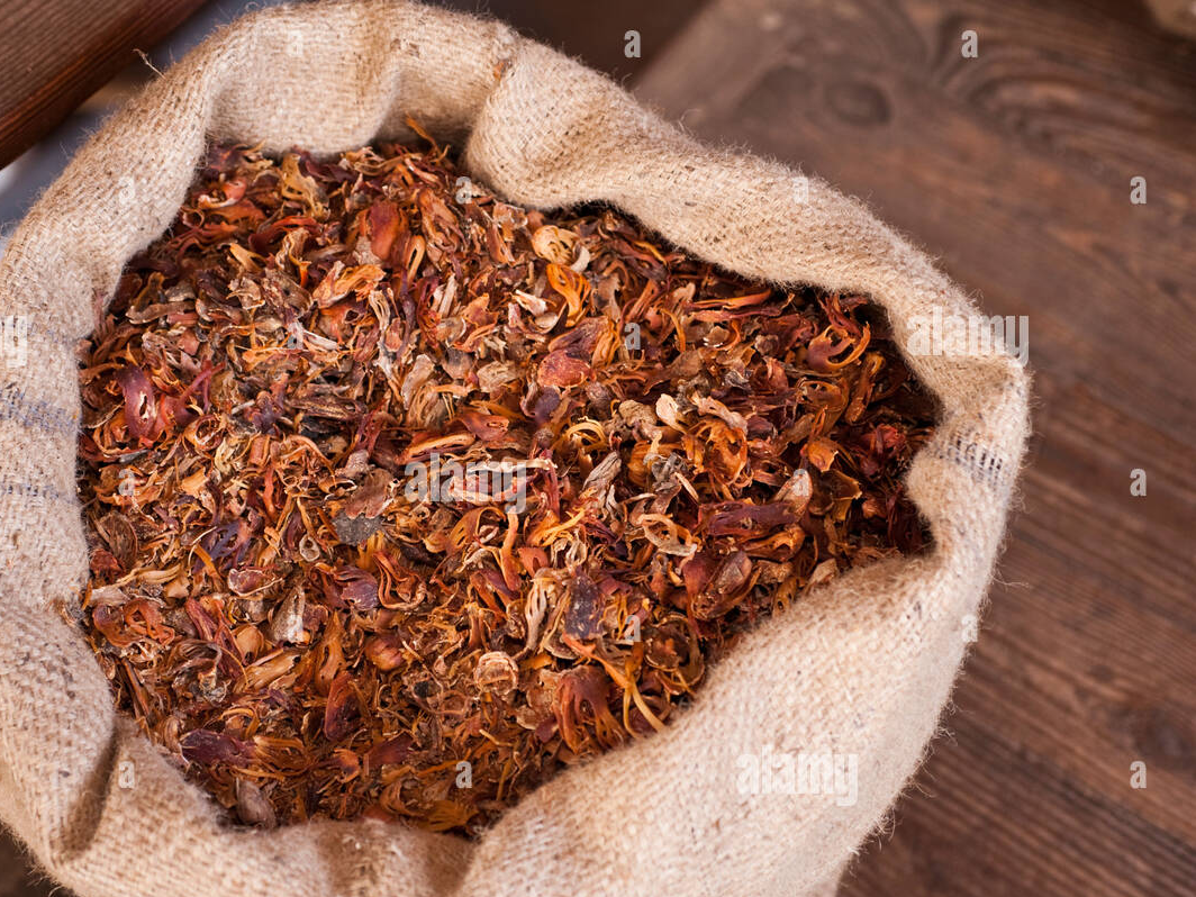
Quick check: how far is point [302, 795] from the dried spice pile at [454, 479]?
It's about 5.3 inches.

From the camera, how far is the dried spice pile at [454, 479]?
30.6 inches or so.

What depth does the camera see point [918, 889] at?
About 36.8 inches.

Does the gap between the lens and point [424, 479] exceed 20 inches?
Yes.

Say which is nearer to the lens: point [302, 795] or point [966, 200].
It looks like point [302, 795] is nearer.

